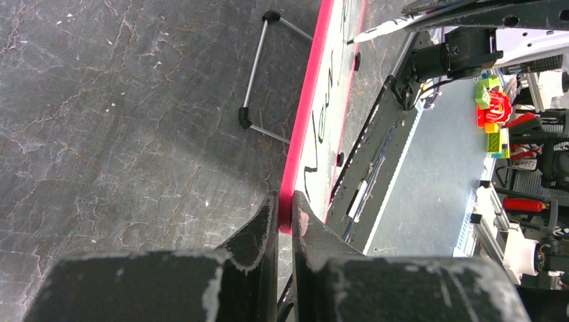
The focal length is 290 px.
* **side shift to align with the white marker:** right: 103 mm
* **the white marker ahead of fingertips along the gripper's axis:** 178 mm
